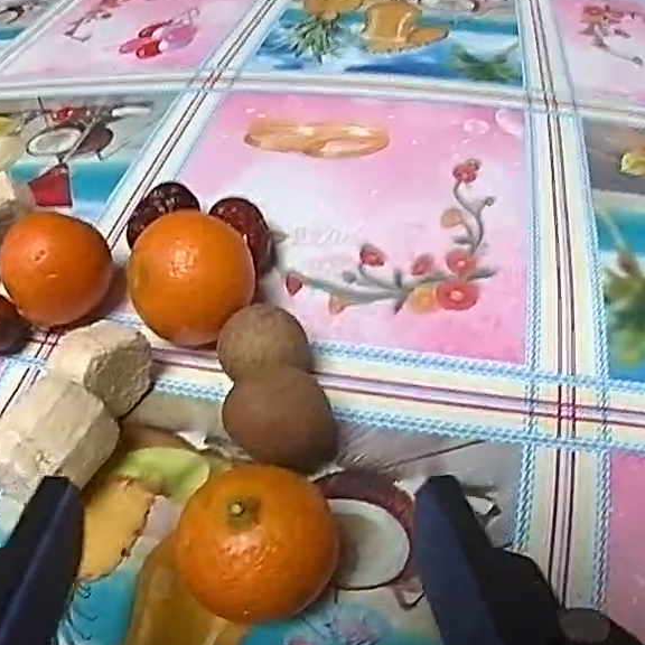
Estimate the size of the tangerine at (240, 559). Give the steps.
True span ≈ 3.2 cm
Edges: (198, 602), (316, 485)
Span in pixels = √((316 - 198)² + (602 - 485)²) = 166 px
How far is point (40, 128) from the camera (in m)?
0.285
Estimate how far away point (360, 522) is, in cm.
14.5
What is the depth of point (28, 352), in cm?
19.5
